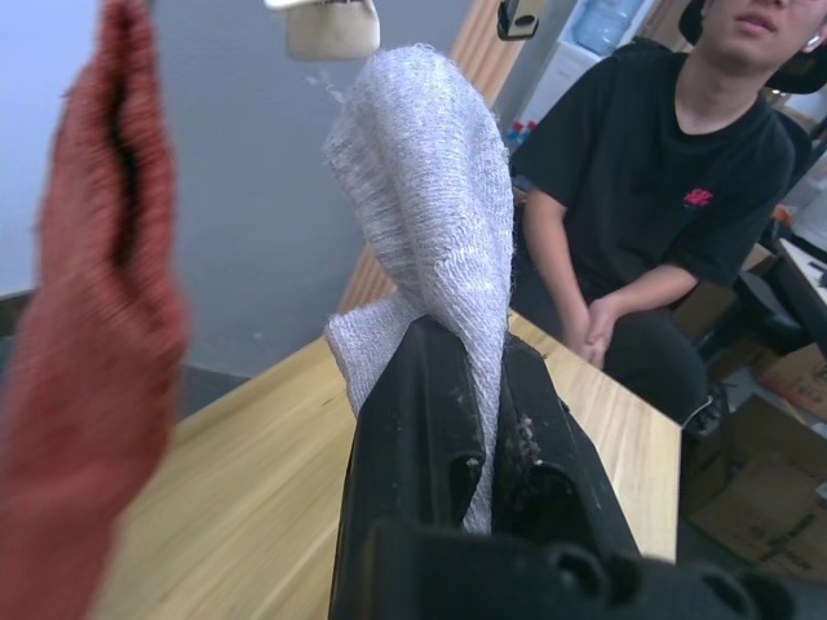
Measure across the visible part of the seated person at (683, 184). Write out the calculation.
Physical size ≈ 44.6 cm
Edges: (535, 129), (769, 217)
Size in the image = √((769 − 535)² + (217 − 129)²) = 250 px
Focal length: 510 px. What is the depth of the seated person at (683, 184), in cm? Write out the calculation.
Distance = focal length × physical size / size in the image = 510 × 44.6 / 250 = 91.0 cm
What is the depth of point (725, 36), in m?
0.769
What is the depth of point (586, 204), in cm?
94.2
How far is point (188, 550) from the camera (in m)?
0.255
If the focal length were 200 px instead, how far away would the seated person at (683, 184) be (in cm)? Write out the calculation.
Distance = focal length × physical size / size in the image = 200 × 44.6 / 250 = 35.7 cm
